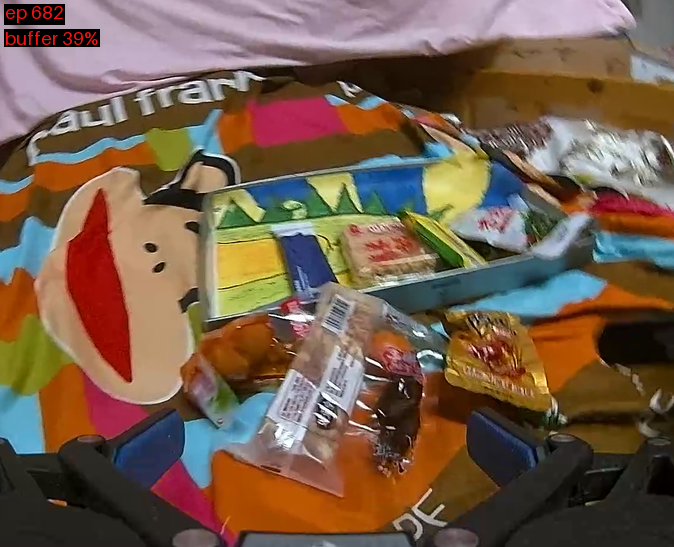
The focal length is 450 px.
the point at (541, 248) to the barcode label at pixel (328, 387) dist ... 22.1 cm
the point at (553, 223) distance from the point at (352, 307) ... 20.0 cm
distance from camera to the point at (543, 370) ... 22.9 cm
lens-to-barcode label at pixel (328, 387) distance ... 21.9 cm
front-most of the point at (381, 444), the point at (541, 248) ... The point at (381, 444)
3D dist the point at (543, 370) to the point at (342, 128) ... 48.6 cm
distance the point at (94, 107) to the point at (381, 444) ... 63.3 cm
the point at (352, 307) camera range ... 27.0 cm
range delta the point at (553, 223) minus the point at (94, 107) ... -22.6 cm
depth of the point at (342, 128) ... 62.1 cm
